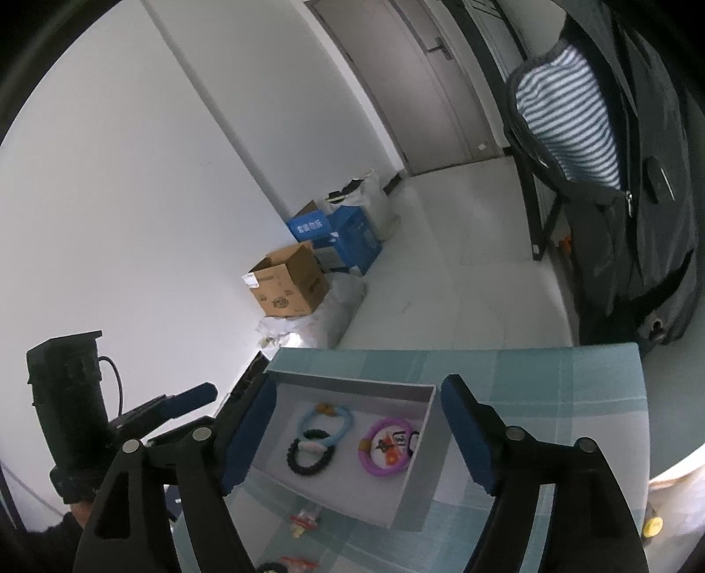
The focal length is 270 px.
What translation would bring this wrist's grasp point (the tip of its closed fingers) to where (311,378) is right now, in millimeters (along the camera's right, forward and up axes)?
(-44, 102, -28)

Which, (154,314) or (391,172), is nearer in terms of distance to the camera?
(154,314)

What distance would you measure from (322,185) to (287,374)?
146.9 centimetres

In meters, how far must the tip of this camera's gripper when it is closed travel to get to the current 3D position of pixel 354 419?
0.132

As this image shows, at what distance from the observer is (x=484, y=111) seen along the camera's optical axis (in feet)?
4.977

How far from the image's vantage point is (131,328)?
2.283 ft

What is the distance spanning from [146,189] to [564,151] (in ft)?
3.784

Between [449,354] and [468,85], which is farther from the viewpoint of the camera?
[468,85]

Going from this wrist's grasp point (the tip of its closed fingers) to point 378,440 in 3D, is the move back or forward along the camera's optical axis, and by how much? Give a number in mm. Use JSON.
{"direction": "forward", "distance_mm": 79}

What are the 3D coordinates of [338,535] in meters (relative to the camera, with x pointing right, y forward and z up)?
(-0.017, 0.159, -0.184)

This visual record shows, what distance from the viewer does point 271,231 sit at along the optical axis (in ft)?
3.881

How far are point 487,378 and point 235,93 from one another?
1564mm

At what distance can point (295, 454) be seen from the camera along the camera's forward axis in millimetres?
237

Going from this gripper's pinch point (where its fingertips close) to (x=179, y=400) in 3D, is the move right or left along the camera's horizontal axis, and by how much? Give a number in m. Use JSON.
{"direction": "left", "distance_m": 0.158}

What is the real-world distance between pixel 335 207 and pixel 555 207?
1054mm

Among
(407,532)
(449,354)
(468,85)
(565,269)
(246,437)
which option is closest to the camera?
(246,437)

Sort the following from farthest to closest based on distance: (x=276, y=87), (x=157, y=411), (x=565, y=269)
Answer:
(x=276, y=87), (x=565, y=269), (x=157, y=411)

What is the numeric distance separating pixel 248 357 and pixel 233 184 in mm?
754

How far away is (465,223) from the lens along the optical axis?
1.248 metres

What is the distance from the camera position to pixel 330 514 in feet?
0.580

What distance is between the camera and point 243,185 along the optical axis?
104.8 cm

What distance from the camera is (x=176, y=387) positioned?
82.3 cm

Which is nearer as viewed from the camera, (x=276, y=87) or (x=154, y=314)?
(x=154, y=314)

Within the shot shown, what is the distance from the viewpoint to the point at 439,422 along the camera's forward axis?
0.164 meters

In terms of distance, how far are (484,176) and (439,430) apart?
1894mm

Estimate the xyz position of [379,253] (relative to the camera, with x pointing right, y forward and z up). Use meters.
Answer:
(0.100, 1.396, 0.271)

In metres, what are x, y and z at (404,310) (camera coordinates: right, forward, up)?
(0.161, 0.991, -0.019)
